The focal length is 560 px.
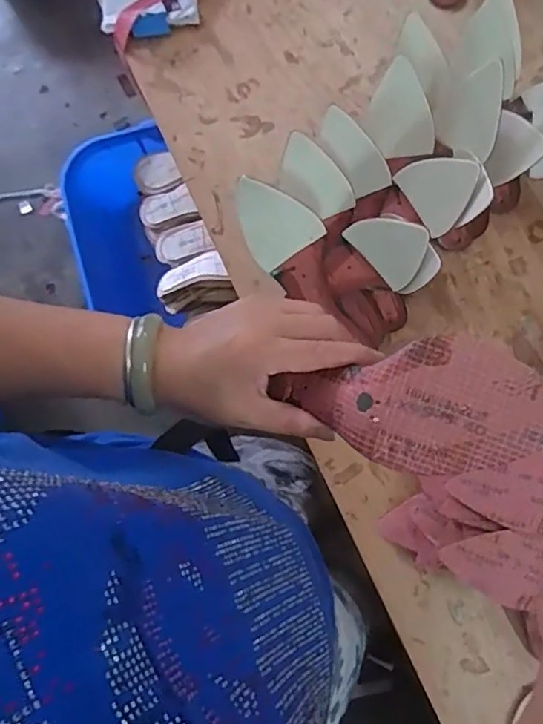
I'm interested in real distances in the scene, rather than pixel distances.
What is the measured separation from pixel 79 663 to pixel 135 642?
0.025 metres

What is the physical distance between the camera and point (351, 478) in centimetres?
67.7

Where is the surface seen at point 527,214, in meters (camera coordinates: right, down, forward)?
(0.359, -0.200, 0.710)

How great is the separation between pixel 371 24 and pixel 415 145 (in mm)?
277

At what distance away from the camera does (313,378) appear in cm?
38.4

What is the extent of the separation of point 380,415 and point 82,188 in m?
1.509

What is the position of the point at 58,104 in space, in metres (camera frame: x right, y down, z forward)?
(-0.551, -0.725, 1.847)

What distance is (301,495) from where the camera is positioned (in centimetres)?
82.4

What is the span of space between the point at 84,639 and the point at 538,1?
977mm

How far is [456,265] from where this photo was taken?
717mm

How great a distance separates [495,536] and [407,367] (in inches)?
12.68

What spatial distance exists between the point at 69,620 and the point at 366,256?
0.497 m

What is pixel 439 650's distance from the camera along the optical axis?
61.7cm

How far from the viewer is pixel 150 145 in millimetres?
1576

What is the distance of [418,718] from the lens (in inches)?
44.72

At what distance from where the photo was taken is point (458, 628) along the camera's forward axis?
614mm

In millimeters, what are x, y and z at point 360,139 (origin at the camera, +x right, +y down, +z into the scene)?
(107, -233, 600)

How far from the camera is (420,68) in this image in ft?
2.124
